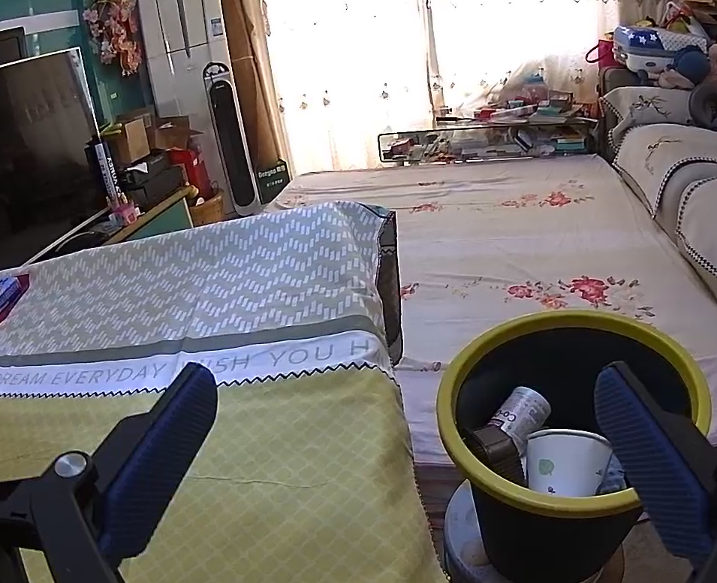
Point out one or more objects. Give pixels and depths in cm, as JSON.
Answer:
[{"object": "paper cup", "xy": [562, 462], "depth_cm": 33.6}, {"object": "small white bottle", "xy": [521, 409], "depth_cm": 42.8}]

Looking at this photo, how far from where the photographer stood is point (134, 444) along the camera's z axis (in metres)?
0.082

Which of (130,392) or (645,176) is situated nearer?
(130,392)

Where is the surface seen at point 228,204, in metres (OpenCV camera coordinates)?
(-0.795, -0.510, 2.694)

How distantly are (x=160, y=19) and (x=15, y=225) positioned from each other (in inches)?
59.24

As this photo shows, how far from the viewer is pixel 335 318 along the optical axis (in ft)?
1.410

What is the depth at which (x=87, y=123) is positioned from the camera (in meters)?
1.944

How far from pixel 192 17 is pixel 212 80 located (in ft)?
1.573

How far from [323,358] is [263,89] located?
291.8 cm

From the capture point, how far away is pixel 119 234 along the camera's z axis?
1.865m

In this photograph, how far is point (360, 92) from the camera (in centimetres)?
280.0

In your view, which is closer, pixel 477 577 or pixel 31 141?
pixel 477 577

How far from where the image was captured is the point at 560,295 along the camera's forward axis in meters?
1.255

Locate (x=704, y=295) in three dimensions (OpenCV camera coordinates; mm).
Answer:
(998, 41, 1069)

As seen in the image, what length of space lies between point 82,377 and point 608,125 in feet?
8.343

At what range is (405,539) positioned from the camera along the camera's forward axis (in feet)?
0.778

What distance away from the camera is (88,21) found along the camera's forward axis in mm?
1943

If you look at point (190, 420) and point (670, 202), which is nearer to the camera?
point (190, 420)
